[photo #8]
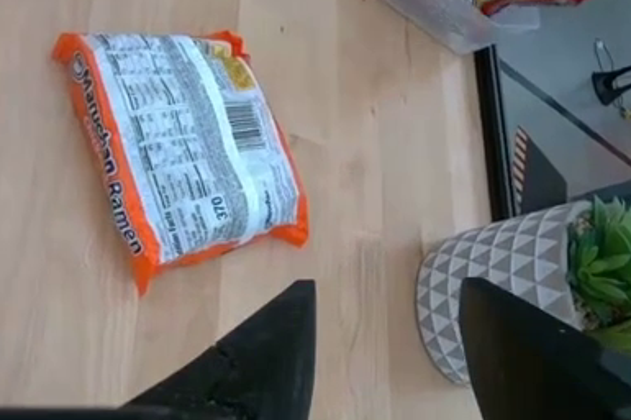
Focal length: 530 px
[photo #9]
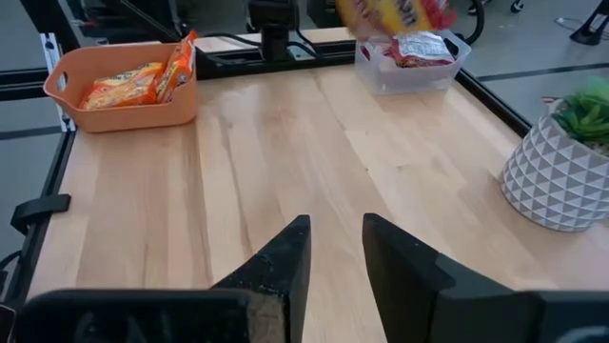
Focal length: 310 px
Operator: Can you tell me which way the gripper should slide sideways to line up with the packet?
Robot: left
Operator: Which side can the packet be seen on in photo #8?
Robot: left
